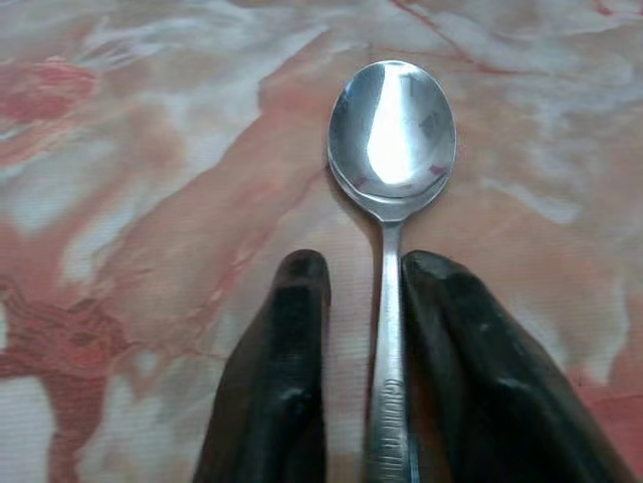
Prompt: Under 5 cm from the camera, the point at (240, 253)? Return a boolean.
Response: false

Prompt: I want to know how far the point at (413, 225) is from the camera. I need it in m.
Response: approximately 0.120 m

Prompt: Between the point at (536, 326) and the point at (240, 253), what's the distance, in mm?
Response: approximately 79 mm

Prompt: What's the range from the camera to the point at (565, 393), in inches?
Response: approximately 2.4 in

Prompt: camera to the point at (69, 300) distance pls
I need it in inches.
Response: approximately 4.1 in

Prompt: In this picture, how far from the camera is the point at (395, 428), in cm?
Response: approximately 8.5 cm

